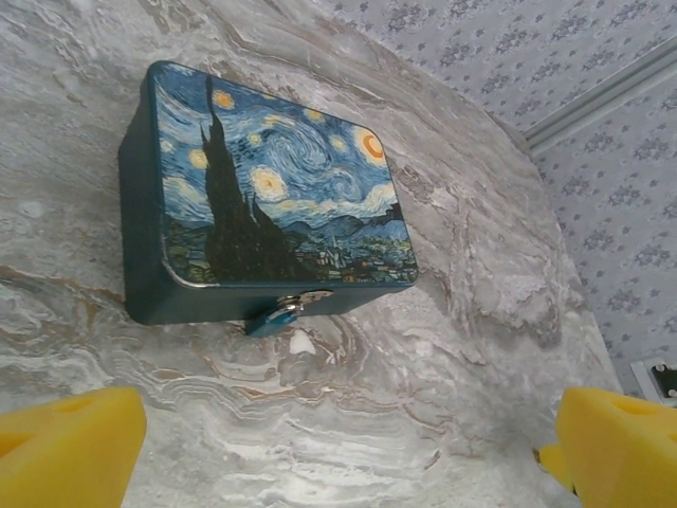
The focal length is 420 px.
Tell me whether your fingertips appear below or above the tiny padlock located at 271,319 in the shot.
In the shot, the fingertips are below the tiny padlock located at 271,319.
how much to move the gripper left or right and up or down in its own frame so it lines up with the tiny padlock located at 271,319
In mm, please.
It's 47 mm left and 74 mm down.
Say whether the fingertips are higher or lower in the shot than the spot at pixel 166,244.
In the shot, the fingertips appear lower than the spot at pixel 166,244.
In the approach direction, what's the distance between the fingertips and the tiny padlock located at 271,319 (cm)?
14.4 cm forward.
